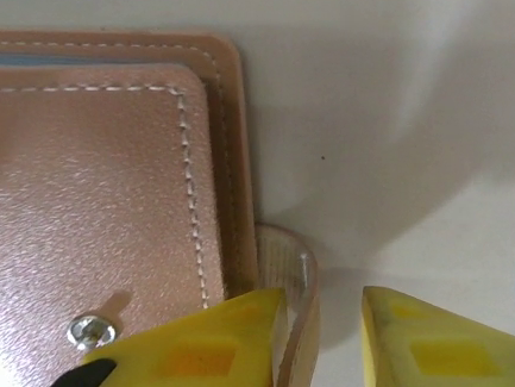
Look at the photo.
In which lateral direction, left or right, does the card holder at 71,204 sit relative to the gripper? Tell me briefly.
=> The card holder at 71,204 lies to the gripper's left.
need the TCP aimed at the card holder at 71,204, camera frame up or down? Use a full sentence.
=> To point straight at the card holder at 71,204, the robot's hand shifts in its camera picture up.
